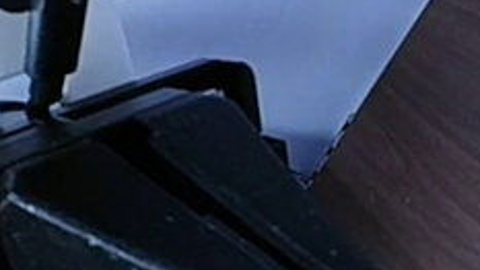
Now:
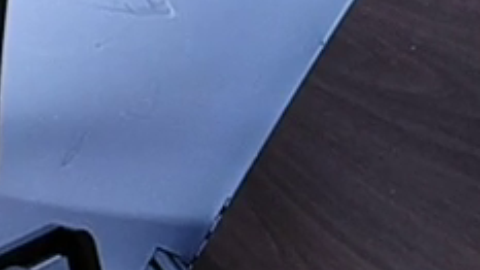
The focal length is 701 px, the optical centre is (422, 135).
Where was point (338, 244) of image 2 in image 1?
[466, 157]
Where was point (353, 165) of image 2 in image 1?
out of view
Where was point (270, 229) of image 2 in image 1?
[395, 143]
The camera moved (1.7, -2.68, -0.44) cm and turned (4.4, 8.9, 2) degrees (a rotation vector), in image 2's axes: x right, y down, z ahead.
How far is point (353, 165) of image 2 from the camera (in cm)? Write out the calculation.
In image 1: out of view, so can't triangulate
Depth by eye ~ 57.8 cm
